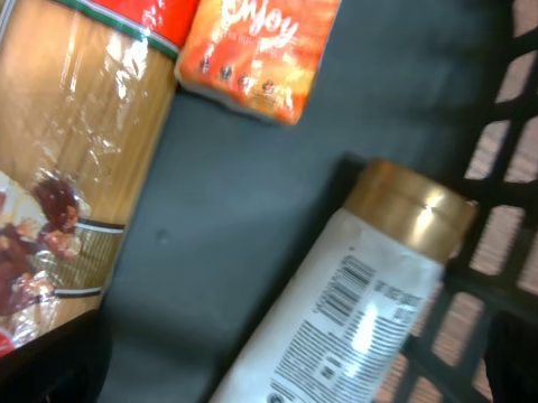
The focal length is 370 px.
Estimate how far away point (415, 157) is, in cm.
17.8
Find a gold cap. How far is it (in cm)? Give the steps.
Position in the image: (409, 207)
Opposite edges: (359, 181), (462, 235)
Apparent size = √((462 - 359)² + (235 - 181)²) = 116 px
Physical size ≈ 4.5 cm
Depth = focal length · physical size / apparent size = 370 · 4.5 / 116 = 14.4 cm
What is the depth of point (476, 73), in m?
0.172
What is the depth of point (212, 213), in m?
0.170
